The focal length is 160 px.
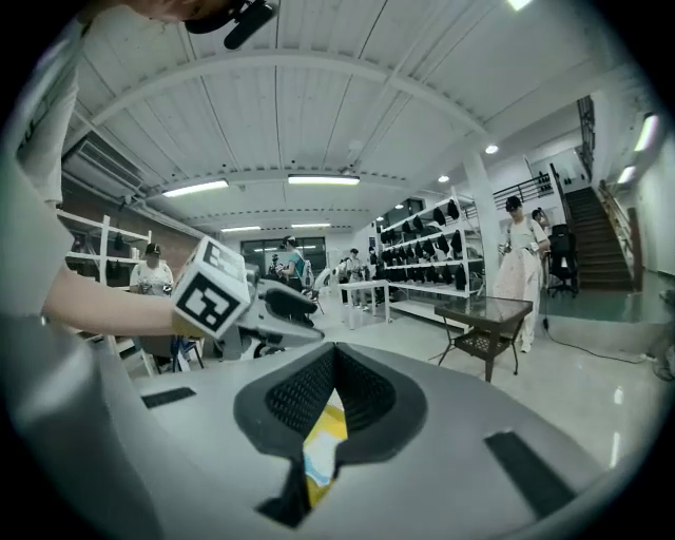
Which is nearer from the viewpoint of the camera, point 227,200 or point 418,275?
point 418,275

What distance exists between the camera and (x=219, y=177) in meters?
2.206

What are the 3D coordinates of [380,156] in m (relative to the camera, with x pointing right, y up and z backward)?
(0.699, 1.852, -2.332)

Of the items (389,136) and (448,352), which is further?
(389,136)

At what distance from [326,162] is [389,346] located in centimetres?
301.4

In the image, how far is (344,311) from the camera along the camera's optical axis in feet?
12.276

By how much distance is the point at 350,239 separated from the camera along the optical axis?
17.448 ft

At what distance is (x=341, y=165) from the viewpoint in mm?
2538

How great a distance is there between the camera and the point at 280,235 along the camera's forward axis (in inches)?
193.21

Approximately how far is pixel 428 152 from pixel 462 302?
97.18 inches

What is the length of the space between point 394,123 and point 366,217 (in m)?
3.212

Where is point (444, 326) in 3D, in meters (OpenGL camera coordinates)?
(1.700, -0.972, -2.192)

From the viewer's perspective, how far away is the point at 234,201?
3.255 meters

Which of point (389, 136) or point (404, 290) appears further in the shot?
point (404, 290)

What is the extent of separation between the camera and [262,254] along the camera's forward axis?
474.7cm

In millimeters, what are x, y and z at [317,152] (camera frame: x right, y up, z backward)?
(-323, 1767, -2150)

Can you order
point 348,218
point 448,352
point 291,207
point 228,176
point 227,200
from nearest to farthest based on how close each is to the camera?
point 448,352, point 228,176, point 227,200, point 291,207, point 348,218

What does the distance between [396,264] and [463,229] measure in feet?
5.365

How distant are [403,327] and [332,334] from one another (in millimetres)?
1190

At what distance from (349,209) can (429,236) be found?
2940 millimetres

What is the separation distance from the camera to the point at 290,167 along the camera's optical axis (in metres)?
2.437

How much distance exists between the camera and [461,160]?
1.842 metres

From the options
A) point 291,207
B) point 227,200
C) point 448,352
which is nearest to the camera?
point 448,352
